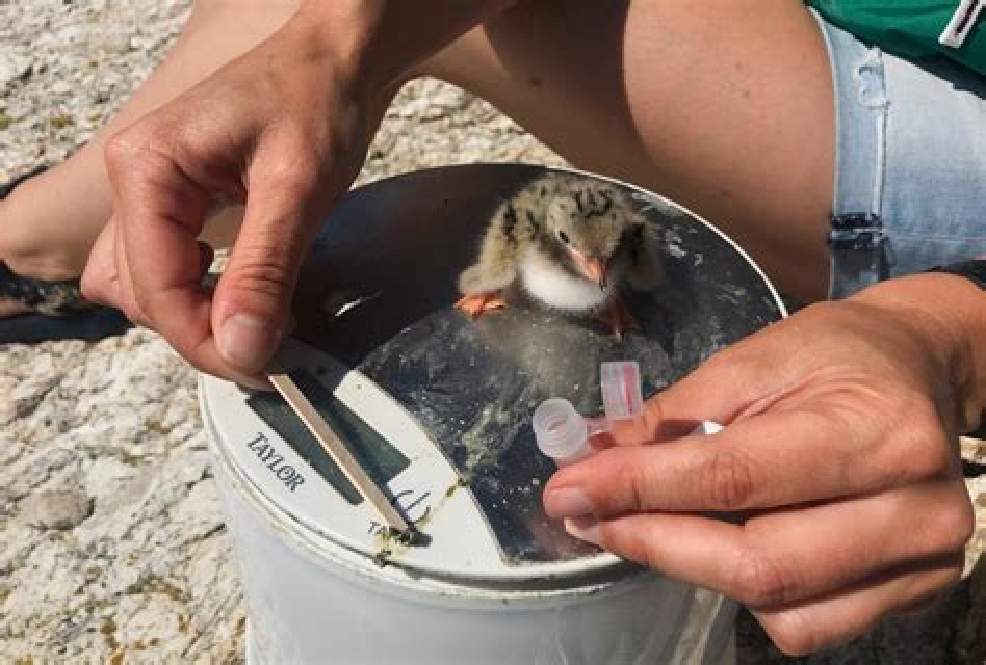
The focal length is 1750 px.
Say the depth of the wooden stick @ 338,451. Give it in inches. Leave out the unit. 19.8
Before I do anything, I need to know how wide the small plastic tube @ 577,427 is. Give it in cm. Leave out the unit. 1.4
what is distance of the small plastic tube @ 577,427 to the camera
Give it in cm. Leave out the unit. 48.8
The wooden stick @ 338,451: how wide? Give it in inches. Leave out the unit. 0.2
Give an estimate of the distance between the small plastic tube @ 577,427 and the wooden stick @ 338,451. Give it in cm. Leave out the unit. 7.0
